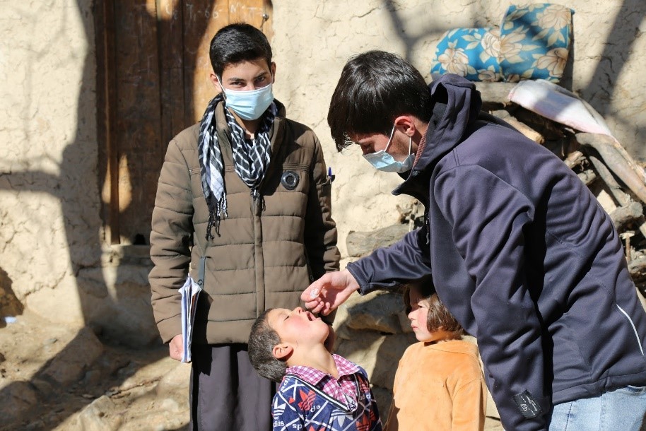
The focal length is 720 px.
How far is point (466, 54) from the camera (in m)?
3.920
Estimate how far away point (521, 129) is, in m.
3.727
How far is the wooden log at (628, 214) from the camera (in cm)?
348.2
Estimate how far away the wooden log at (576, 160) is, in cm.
365.4
